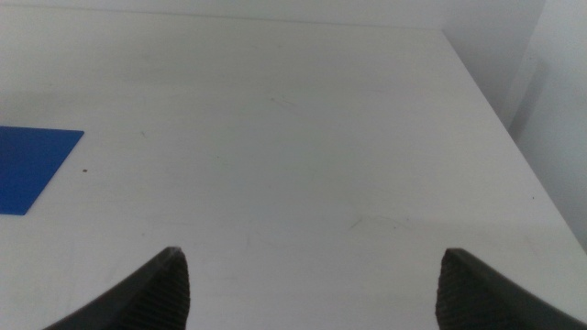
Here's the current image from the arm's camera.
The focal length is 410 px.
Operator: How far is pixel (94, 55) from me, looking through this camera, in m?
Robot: 0.505
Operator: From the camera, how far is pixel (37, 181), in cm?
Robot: 32.8
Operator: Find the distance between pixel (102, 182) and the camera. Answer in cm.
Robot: 33.2
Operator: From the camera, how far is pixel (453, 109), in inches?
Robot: 18.0
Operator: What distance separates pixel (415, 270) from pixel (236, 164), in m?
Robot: 0.169
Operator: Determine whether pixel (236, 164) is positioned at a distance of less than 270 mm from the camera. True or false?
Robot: False
